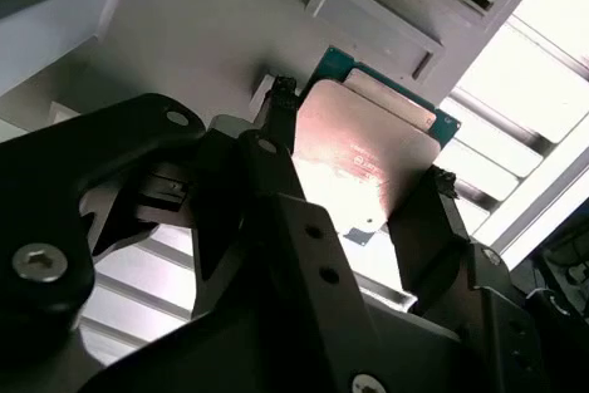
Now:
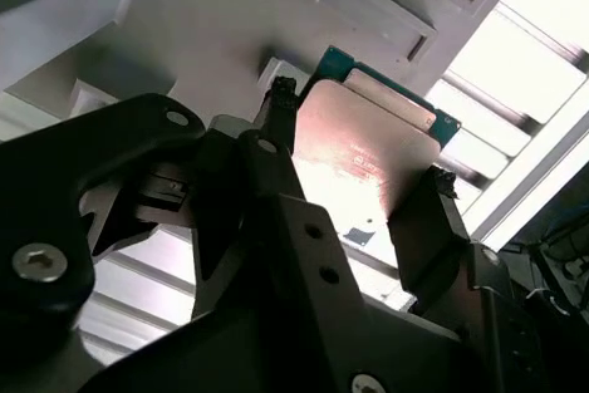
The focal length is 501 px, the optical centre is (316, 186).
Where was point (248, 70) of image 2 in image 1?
[240, 89]
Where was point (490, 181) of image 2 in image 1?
[499, 203]
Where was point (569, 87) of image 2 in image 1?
[585, 105]
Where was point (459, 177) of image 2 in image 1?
[464, 197]
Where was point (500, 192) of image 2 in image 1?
[509, 214]
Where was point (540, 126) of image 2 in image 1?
[553, 145]
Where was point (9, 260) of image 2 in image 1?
on the gripper
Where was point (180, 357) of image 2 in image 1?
on the gripper
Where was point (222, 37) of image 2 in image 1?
[213, 53]
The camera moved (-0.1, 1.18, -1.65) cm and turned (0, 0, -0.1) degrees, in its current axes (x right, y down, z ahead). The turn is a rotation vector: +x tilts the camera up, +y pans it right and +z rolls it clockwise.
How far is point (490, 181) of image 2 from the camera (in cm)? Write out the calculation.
Match in image 1: (499, 203)
Lens distortion: small
Without the rotation = (499, 203) rotated by (0, 0, 0.1) degrees = (499, 203)
Disparity in y = 203 − 181 = 22 px
Pixels from centre = 203 − 186 = 17 px
Depth = (focal length × move down − pixels from centre × move ahead) ÷ disparity = (501 × 1.18 − 17 × (-1.65)) ÷ 22 = (591.18 − (-28.05)) ÷ 22 = 619.23 ÷ 22 = 28.1 cm
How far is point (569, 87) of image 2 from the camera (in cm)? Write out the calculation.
Match in image 1: (585, 105)
Lens distortion: small
Without the rotation = (585, 105) rotated by (0, 0, 0.1) degrees = (585, 105)
Disparity in y = 105 − 87 = 18 px
Pixels from centre = 105 − 186 = -81 px
Depth = (focal length × move down − pixels from centre × move ahead) ÷ disparity = (501 × 1.18 − (-81) × (-1.65)) ÷ 18 = (591.18 − 133.65) ÷ 18 = 457.53 ÷ 18 = 25.4 cm
